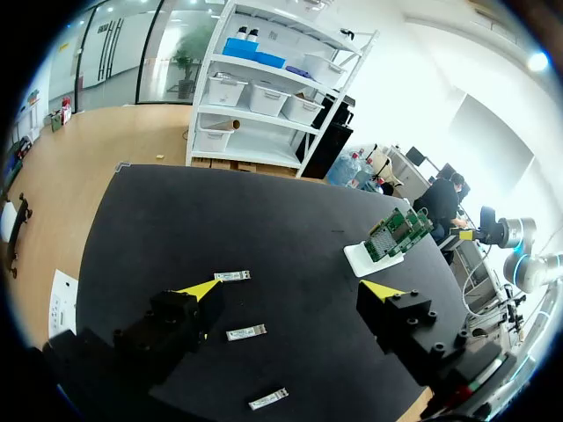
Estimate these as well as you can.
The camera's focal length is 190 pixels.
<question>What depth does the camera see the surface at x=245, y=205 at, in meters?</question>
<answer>0.375 meters from the camera.</answer>
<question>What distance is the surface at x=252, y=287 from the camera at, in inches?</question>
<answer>About 10.5 inches from the camera.</answer>
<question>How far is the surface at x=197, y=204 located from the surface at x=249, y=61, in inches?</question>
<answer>My estimate is 48.2 inches.</answer>
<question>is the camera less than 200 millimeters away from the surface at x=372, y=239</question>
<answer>no</answer>
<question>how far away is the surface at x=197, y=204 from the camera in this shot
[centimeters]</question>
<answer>The depth is 32.0 centimeters.</answer>
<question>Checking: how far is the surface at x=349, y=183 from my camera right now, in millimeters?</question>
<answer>Close to 2142 millimeters.</answer>
